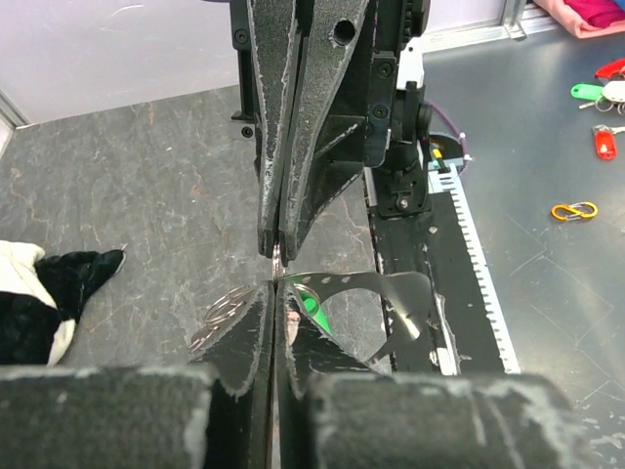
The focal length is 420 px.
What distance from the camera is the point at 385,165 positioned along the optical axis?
0.60 metres

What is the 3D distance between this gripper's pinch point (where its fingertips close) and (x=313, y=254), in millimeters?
428

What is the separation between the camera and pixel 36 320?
47.9cm

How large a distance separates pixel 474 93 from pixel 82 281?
2.195 ft

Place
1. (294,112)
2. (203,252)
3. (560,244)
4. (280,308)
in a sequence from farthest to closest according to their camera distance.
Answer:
(203,252), (560,244), (294,112), (280,308)

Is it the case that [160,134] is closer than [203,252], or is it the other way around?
[203,252]

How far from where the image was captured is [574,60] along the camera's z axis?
0.71 m

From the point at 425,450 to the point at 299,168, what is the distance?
118 millimetres

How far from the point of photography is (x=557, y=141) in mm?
623

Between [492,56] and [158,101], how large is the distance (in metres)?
0.62

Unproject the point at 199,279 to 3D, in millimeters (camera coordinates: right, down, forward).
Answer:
(-158, 63, 579)

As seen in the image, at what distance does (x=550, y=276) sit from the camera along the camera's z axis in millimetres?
513

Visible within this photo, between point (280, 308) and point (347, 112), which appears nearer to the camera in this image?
point (280, 308)

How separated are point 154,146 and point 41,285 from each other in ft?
1.10

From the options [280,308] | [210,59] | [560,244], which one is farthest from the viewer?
[210,59]

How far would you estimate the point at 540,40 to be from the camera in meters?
0.75

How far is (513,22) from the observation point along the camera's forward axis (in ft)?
2.54

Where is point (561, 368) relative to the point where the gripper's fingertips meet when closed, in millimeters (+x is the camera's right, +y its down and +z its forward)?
(271, 121, 307)

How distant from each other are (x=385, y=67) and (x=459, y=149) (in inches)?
19.48

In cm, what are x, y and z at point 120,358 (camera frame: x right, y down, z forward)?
(-25.0, 16.1, 52.9)

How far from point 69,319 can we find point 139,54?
0.53m

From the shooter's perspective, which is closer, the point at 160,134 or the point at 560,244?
the point at 560,244

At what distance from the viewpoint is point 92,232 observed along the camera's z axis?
656 mm

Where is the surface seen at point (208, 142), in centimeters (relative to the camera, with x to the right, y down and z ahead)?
(-18.5, -16.3, 73.4)

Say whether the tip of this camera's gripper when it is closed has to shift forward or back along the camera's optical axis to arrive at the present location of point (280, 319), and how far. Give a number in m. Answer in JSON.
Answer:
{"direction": "back", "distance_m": 0.040}

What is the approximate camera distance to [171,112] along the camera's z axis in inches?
31.36

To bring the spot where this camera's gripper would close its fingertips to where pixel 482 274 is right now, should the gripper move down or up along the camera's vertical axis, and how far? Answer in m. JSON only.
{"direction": "down", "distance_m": 0.029}
